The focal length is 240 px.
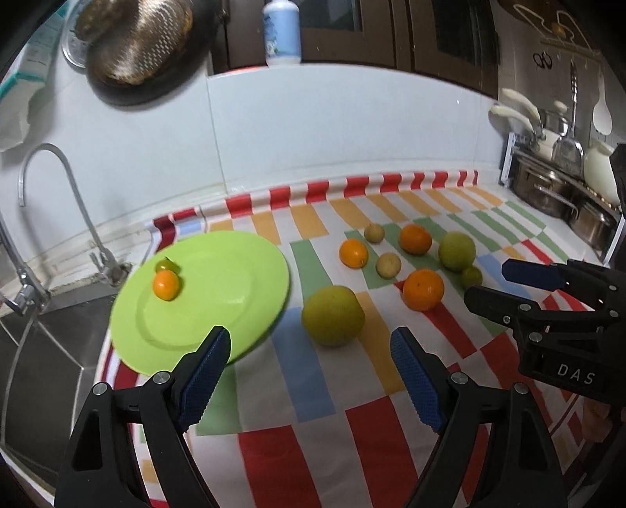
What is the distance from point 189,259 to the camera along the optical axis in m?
0.300

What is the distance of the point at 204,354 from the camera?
0.085m

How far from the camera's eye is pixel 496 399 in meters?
0.055

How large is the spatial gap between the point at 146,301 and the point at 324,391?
0.755ft

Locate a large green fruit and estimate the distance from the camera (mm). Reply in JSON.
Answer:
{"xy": [333, 315], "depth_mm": 176}

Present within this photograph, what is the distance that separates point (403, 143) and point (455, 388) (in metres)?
0.470

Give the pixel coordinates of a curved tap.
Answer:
(80, 201)

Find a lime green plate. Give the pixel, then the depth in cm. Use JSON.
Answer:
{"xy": [219, 296], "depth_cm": 24.7}

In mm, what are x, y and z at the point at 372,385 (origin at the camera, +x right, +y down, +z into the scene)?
(48, 93, 166)

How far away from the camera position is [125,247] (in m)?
0.360

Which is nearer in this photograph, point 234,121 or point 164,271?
point 164,271

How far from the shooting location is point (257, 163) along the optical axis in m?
0.373

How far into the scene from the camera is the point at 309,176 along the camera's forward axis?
1.335ft

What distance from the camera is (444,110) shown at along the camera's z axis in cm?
37.6

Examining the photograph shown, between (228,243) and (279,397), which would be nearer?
(279,397)

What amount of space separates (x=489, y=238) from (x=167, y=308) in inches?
18.37

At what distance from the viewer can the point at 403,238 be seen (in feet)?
0.925

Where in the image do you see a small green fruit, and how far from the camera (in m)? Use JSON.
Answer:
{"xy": [168, 266], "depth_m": 0.261}

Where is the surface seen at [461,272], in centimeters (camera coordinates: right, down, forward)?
(18.6, 0.8, 25.4)

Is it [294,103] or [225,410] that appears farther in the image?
[294,103]

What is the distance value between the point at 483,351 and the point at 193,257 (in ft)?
1.176
